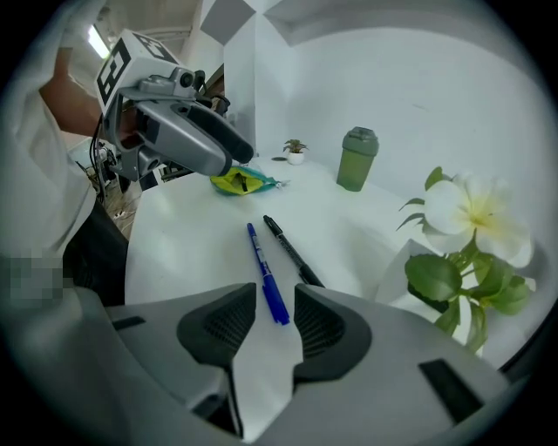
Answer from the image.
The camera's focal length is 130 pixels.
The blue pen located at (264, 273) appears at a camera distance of 136 millimeters.
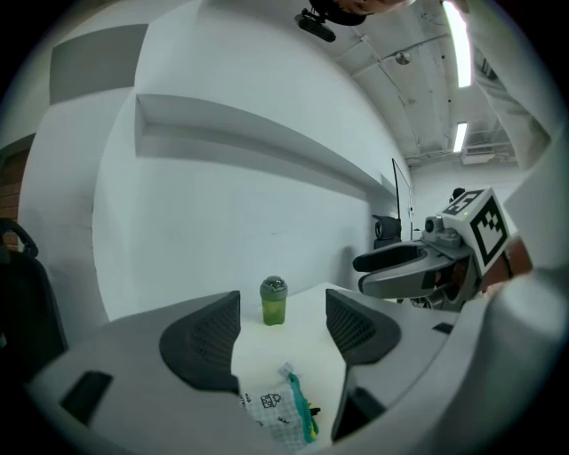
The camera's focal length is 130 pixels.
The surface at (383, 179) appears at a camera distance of 1155 millimeters.
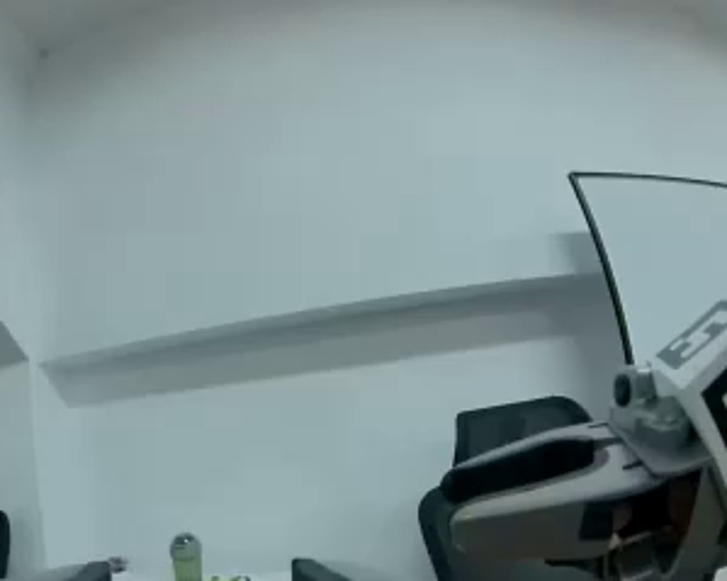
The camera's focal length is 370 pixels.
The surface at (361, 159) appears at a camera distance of 1194 millimeters.
